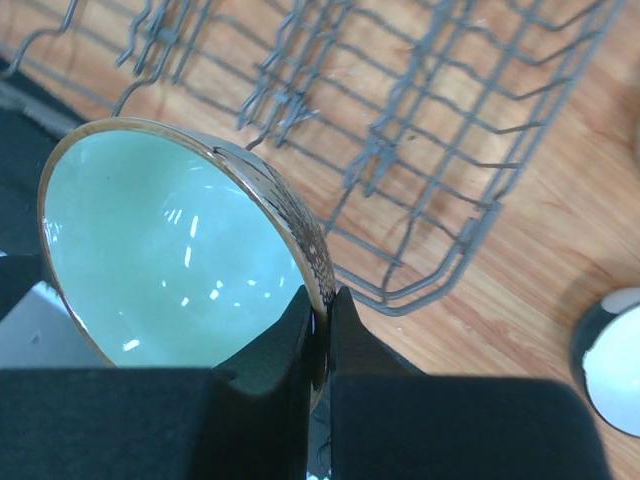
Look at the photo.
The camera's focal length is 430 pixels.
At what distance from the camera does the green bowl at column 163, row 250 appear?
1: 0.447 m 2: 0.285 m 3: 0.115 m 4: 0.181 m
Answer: 4
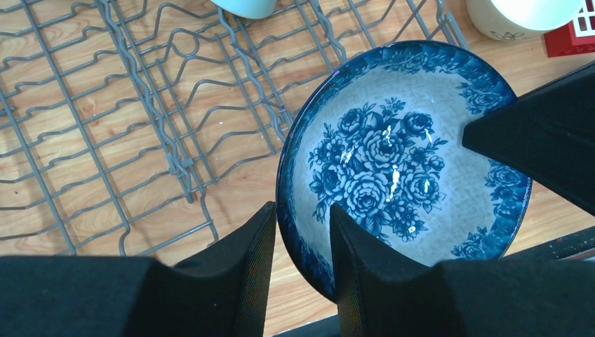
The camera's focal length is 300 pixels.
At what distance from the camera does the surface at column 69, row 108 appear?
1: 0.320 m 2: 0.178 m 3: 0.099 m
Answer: 1
